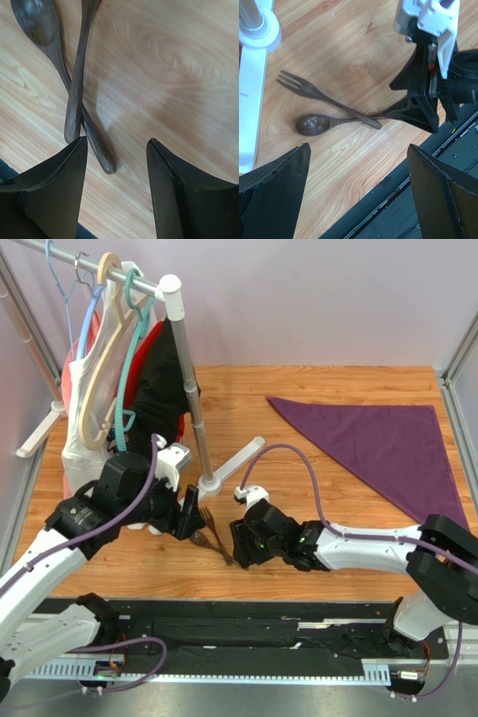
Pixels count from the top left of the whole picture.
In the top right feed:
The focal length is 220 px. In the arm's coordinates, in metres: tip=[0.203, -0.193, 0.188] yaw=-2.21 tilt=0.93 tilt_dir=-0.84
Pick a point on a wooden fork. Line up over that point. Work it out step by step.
Wooden fork: pixel (313, 94)
Where the gripper would land: (328, 136)
Offset right in the picture ≈ -0.022 m
Offset up in the picture ≈ 0.062 m
Picture right, in the arm's axes = (cos(yaw), sin(yaw)) = (cos(-2.21), sin(-2.21)) = (-0.597, -0.803)
Picture up, in the arm's axes = (-sin(yaw), cos(yaw)) = (0.803, -0.597)
Move = offset right × picture right + offset up × picture up = -0.022 × (-0.597, -0.803) + 0.062 × (0.803, -0.597) = (0.063, -0.019) m
Target = tip + move = (0.203, -0.193) + (0.063, -0.019) = (0.266, -0.212) m
Distance to move = √(0.063² + (-0.019)²) = 0.066 m
Lined up already (within 0.02 m)? 0.066 ≥ 0.02, so no
